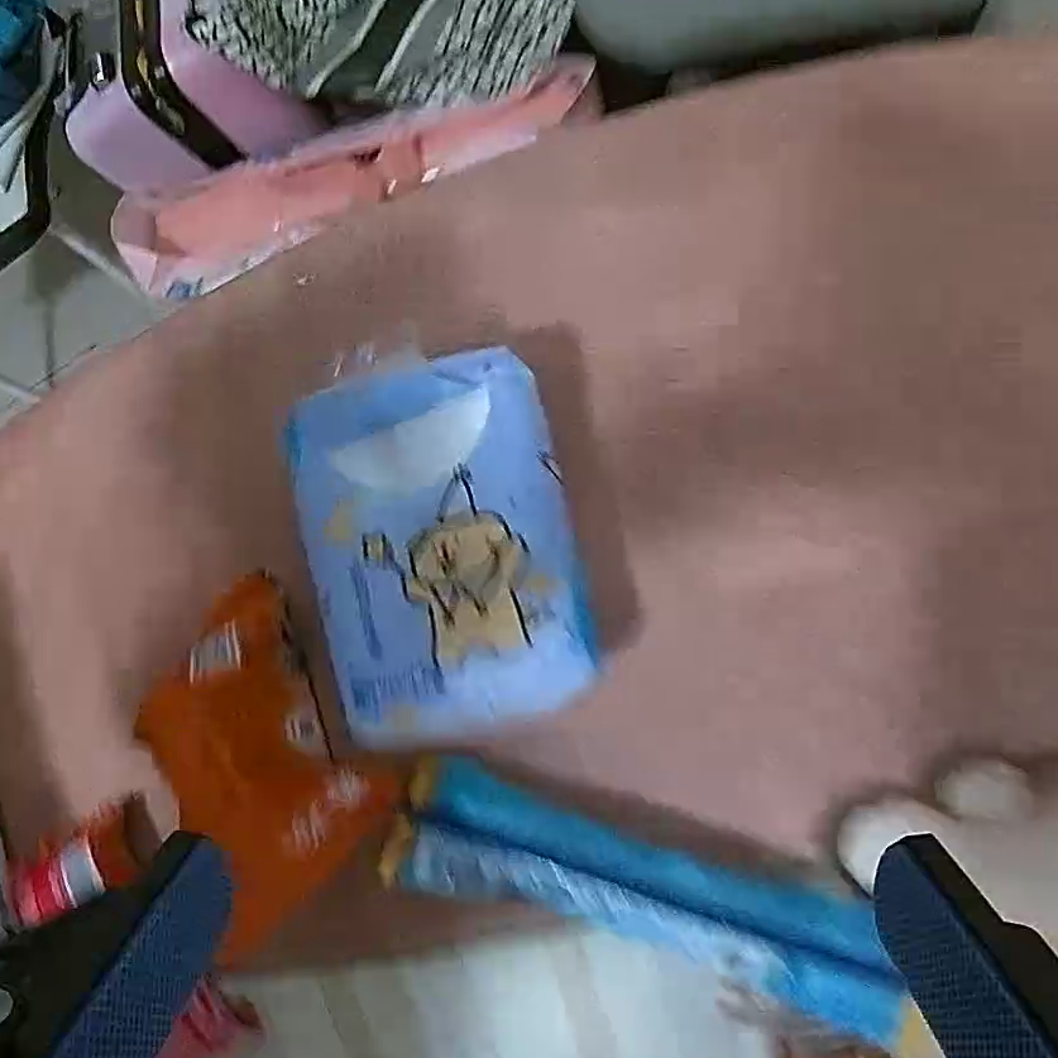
Suppose a detector swapped the horizontal pixel positions of the orange pack located at (264, 732) and the light blue tissue pack located at (450, 544), with x growing rightward. Would the x-value it gives the light blue tissue pack located at (450, 544) be too small or too large?
too small
Would a gripper moving from the orange pack located at (264, 732) to the light blue tissue pack located at (450, 544) need to go rightward in the frame?
yes
To carry the long blue pack located at (659, 882) over to the red pack located at (76, 872), should the arm head toward the left side of the frame?
yes
If the red pack located at (76, 872) were shoved straight away from the long blue pack located at (659, 882), which way would it slide in the camera's view, right or left?
left
